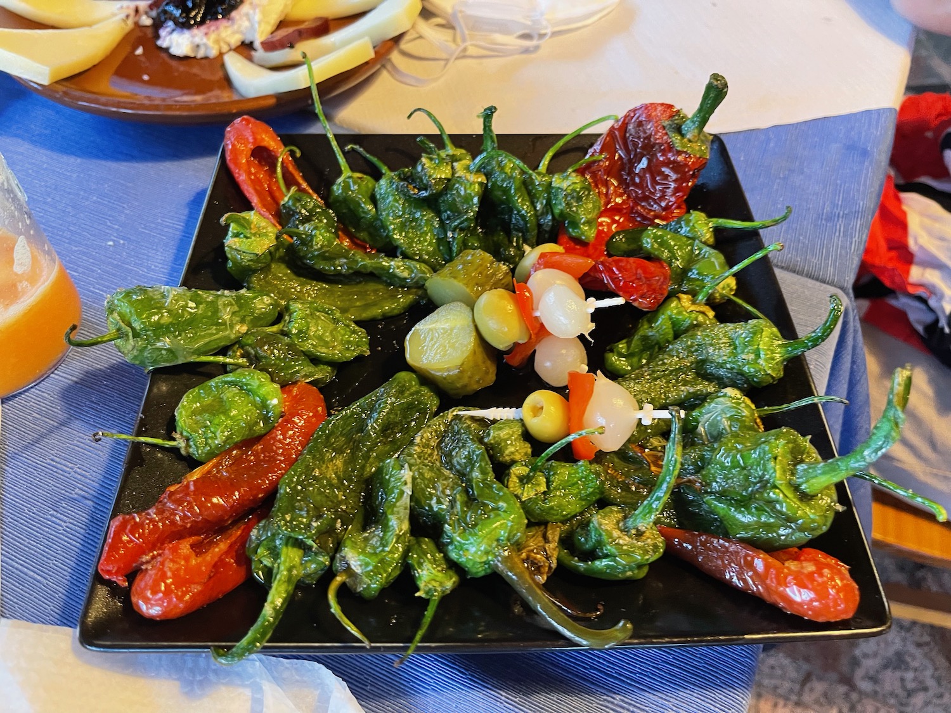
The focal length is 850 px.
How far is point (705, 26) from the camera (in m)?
0.550
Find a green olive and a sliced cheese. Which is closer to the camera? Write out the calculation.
Green olive: at (500, 319), depth ≈ 32.8 cm
Sliced cheese: at (297, 75), depth ≈ 42.2 cm
Depths: 32.8 < 42.2
Closer: green olive
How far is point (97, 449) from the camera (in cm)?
33.5
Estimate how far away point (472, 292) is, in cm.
34.1
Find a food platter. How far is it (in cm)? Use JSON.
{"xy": [484, 597], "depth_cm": 28.3}
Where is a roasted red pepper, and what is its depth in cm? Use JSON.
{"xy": [215, 488], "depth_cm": 29.2}
